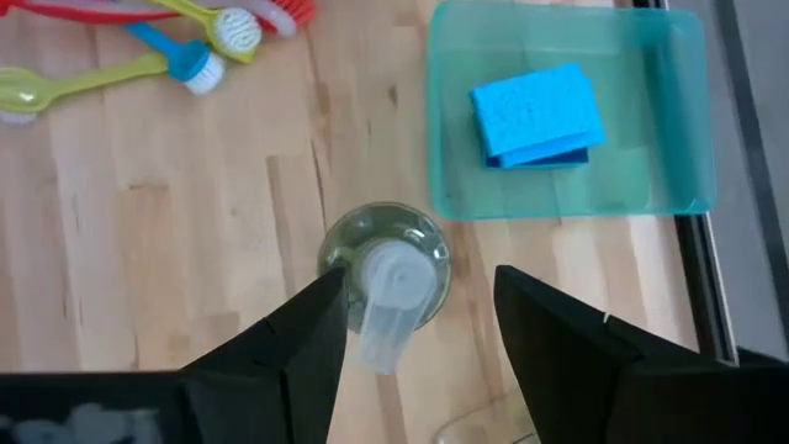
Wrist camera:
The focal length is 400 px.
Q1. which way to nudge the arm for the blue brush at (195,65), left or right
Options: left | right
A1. left

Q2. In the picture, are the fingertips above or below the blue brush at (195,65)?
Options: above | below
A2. below

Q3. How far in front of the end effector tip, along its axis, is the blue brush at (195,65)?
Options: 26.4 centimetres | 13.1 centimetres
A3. 26.4 centimetres

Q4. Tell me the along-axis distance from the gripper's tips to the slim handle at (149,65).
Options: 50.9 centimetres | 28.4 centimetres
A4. 28.4 centimetres

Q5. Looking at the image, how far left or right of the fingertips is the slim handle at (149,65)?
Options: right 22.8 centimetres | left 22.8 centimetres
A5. left 22.8 centimetres

